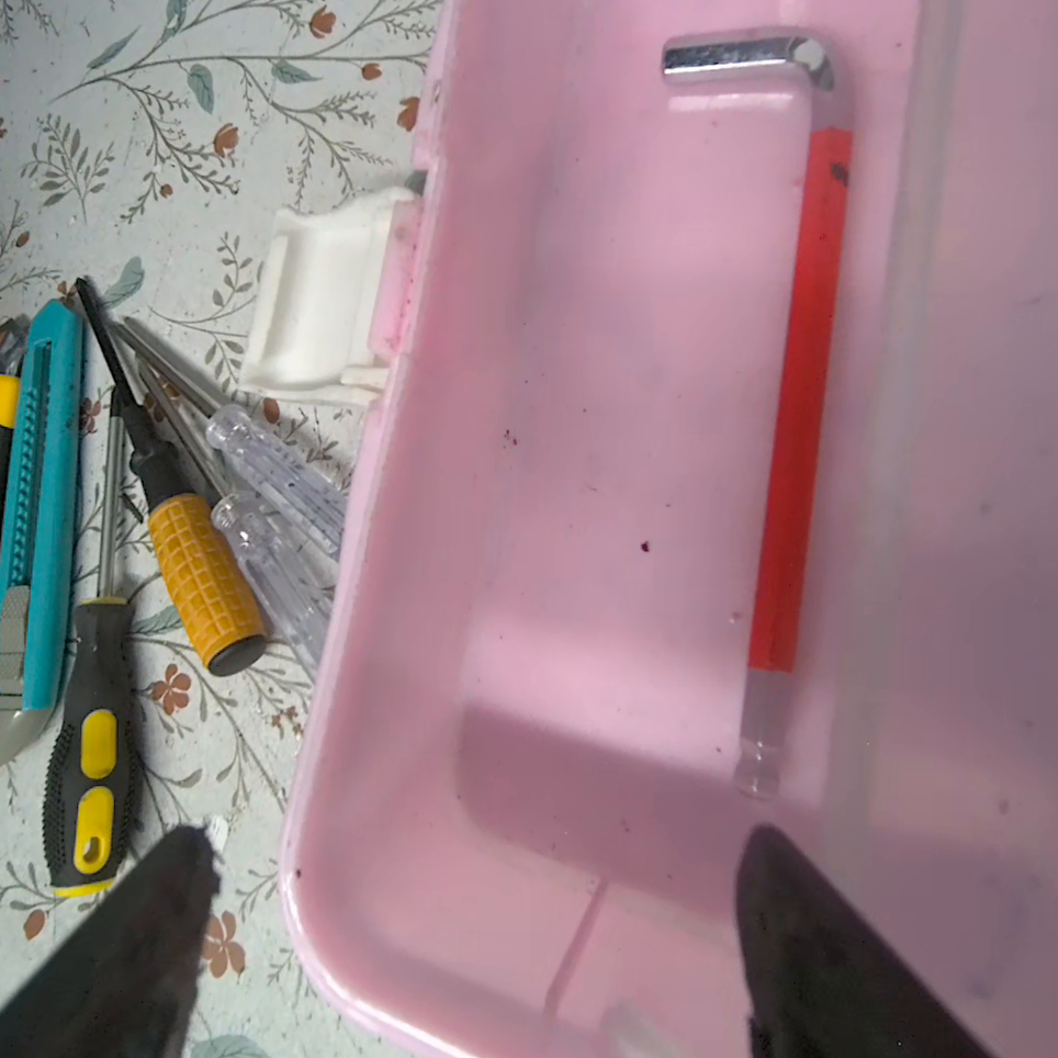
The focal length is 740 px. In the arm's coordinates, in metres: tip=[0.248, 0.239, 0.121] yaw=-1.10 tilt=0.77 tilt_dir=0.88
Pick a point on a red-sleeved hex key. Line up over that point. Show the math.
Red-sleeved hex key: at (798, 401)
Where the gripper would land: (617, 747)
Error right in the image ≈ 0.050 m
Error up in the image ≈ 0.079 m
Image right, in the arm's axes = (cos(yaw), sin(yaw)) = (cos(-1.10), sin(-1.10)) = (0.454, -0.891)
Image up, in the arm's axes = (-sin(yaw), cos(yaw)) = (0.891, 0.454)
Move = error right × image right + error up × image up = 0.050 × (0.454, -0.891) + 0.079 × (0.891, 0.454) = (0.093, -0.009) m
Goal = tip + move = (0.248, 0.239) + (0.093, -0.009) = (0.341, 0.230) m
Length of the move = √(0.093² + (-0.009)²) = 0.093 m
Lined up before moving (within 0.02 m)? 0.093 ≥ 0.02, so no
